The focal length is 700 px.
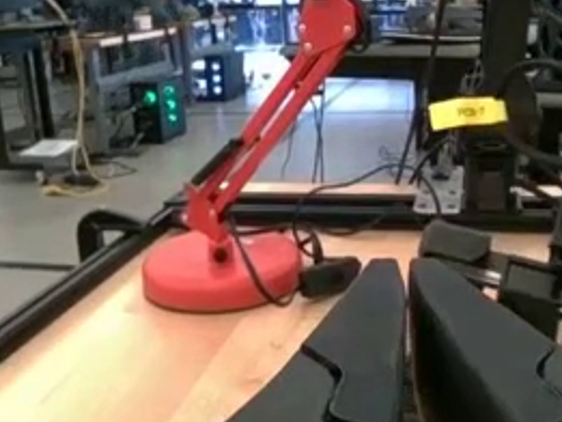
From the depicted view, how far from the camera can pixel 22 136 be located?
457.4cm

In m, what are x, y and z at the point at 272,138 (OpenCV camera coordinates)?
(-0.006, -0.059, 0.561)

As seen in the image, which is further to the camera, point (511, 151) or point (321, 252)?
point (511, 151)

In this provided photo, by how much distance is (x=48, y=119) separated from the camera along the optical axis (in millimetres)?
4504

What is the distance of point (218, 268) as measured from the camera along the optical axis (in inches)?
24.07

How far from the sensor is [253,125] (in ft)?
1.84

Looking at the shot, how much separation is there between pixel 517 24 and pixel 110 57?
4259mm

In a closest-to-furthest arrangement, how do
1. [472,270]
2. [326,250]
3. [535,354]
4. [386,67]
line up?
[535,354], [472,270], [326,250], [386,67]

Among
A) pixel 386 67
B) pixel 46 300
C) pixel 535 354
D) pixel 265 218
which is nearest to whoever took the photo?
pixel 535 354

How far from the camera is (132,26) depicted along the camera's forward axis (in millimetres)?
4642

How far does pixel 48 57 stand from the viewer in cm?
439.1

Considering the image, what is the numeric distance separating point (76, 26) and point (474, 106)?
13.091 feet

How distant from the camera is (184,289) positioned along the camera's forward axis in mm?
594

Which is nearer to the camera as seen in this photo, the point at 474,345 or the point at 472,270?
the point at 474,345

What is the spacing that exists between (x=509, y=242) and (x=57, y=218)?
316.5cm

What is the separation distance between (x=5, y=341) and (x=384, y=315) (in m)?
0.53

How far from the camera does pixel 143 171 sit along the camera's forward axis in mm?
4286

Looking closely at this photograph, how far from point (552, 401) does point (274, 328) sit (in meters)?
0.50

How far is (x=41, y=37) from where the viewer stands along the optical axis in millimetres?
4134

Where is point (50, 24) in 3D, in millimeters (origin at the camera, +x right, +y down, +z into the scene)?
(-1338, -1092, 4104)

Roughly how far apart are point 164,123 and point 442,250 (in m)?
4.56

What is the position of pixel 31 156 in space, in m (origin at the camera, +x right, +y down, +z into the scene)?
(-1.452, -0.328, 4.181)

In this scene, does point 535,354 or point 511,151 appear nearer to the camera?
point 535,354
